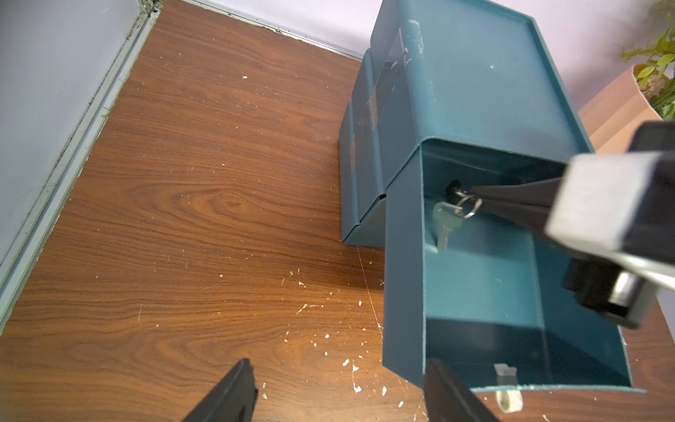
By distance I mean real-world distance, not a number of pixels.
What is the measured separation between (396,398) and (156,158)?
0.456 meters

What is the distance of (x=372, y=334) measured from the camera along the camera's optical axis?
13.20 inches

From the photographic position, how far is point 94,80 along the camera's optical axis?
351 millimetres

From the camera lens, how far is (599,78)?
529 mm

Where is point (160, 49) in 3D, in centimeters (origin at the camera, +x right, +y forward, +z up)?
(-30.0, 40.1, 28.5)

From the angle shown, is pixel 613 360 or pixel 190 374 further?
pixel 190 374

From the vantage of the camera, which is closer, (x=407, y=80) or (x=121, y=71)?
(x=407, y=80)

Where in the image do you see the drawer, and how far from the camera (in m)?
(474, 292), 0.228 m

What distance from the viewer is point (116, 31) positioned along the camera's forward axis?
1.254 feet

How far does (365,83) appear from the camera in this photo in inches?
11.59

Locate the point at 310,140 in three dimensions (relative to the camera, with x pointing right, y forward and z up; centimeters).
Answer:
(-4.9, 41.9, 14.6)

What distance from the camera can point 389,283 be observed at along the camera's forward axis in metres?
0.184

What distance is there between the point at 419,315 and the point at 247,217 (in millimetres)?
275

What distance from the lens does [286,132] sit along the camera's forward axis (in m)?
0.412

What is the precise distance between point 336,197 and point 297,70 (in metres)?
0.269

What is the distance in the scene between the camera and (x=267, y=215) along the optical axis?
353mm

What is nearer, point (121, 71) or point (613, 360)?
point (613, 360)

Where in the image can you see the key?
(442,230)

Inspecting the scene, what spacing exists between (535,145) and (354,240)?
0.222 metres
